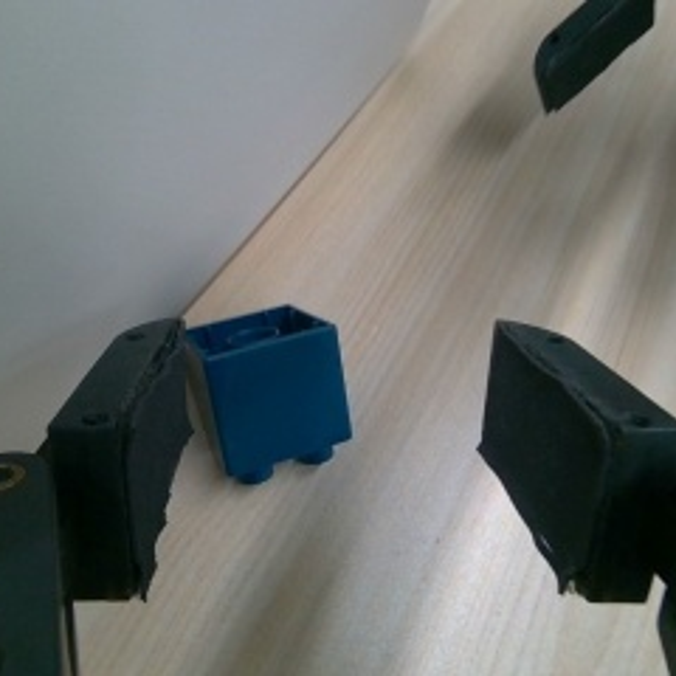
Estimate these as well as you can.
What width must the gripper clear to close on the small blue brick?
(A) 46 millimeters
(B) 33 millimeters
B

